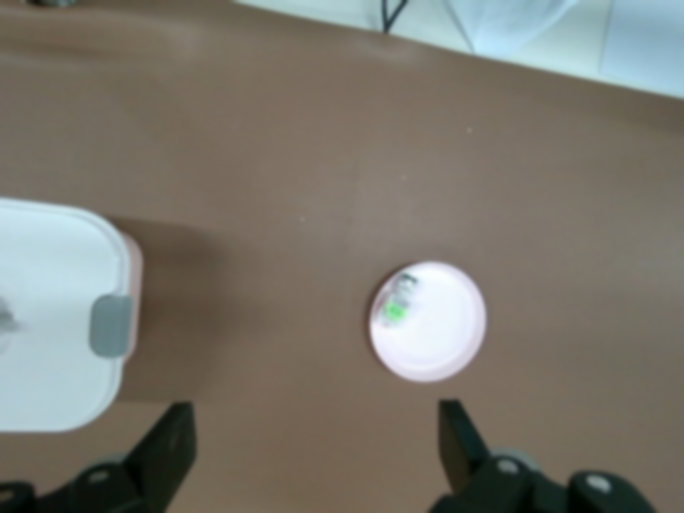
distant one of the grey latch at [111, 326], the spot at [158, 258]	the spot at [158, 258]
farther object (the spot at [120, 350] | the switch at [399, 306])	the switch at [399, 306]
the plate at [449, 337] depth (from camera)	657 millimetres
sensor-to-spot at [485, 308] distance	665 millimetres
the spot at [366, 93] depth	616 millimetres
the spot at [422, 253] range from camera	644 millimetres
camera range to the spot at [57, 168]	559 millimetres
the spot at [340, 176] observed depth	617 millimetres
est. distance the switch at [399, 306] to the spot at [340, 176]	211 millimetres
